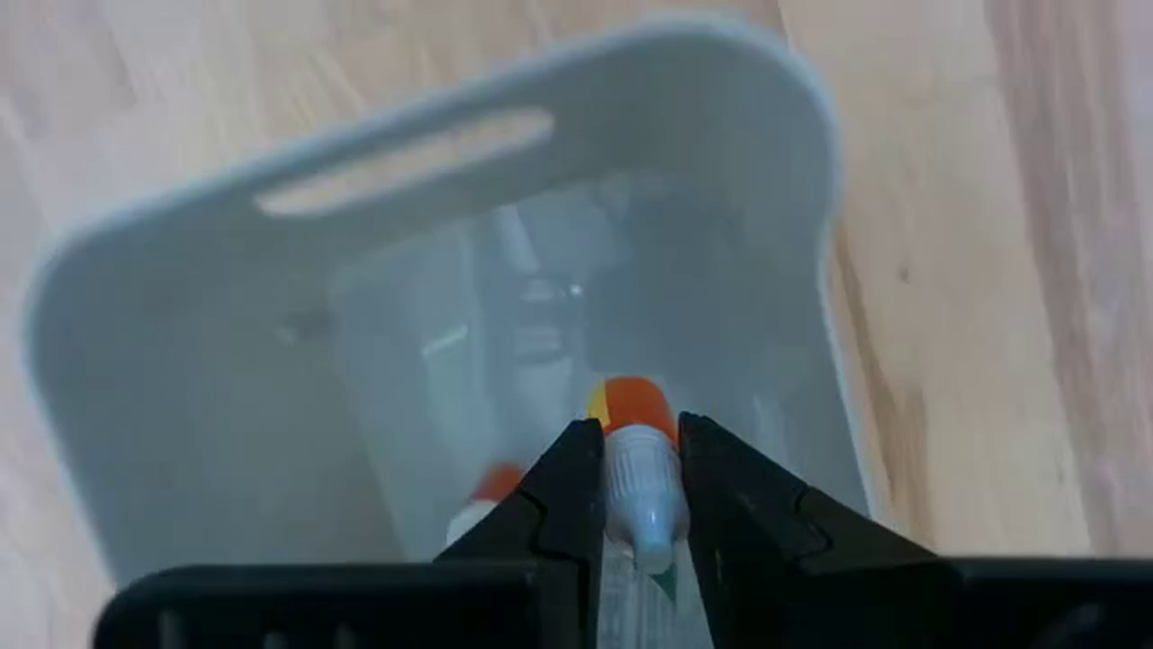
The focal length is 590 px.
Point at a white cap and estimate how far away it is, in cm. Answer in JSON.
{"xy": [645, 505], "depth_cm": 8.6}
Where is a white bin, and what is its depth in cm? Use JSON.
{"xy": [337, 334], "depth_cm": 17.5}
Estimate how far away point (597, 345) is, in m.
0.168
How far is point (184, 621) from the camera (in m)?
0.036
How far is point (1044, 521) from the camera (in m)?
0.157
